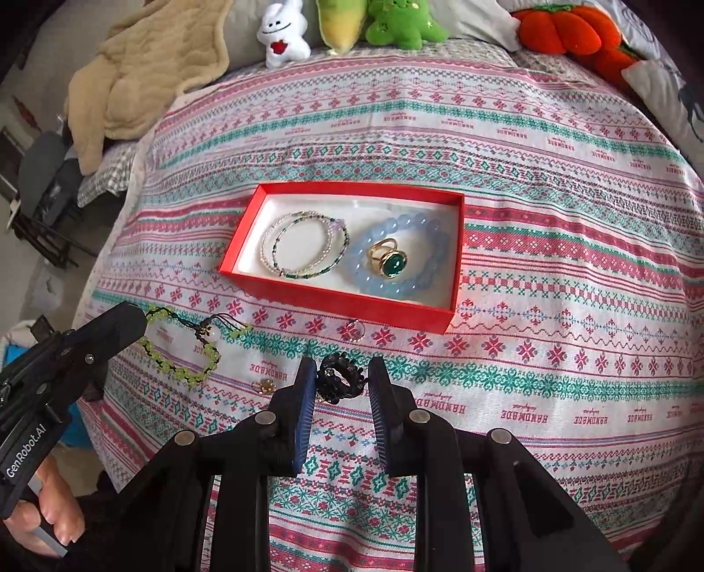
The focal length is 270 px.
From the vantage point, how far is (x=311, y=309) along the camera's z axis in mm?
232

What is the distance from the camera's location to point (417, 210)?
0.640ft

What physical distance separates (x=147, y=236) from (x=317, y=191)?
28.3 cm

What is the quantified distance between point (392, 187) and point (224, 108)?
41.5 cm

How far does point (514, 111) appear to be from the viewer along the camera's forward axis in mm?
235

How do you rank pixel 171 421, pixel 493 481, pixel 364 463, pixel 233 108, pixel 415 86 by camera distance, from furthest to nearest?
1. pixel 233 108
2. pixel 415 86
3. pixel 171 421
4. pixel 364 463
5. pixel 493 481

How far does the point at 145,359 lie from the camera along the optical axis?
25.1 cm

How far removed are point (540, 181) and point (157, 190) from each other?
586 millimetres

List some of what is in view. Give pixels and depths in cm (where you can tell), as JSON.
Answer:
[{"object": "black ring", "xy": [339, 375]}, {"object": "green bead bracelet", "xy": [185, 352]}, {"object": "patterned bedspread", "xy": [549, 145], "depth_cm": 22.2}]

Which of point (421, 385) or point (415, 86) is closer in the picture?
point (421, 385)

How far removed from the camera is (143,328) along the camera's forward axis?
111 mm

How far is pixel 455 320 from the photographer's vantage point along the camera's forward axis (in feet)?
0.659

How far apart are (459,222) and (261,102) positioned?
0.389 meters

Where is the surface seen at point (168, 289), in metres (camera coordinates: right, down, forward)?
(-0.203, -0.009, 0.264)

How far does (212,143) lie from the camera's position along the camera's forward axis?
1.244 ft

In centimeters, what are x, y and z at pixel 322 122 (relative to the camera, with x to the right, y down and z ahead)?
(-3.1, -24.1, 31.7)

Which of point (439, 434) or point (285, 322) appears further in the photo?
point (285, 322)

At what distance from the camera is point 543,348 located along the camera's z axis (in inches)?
6.45
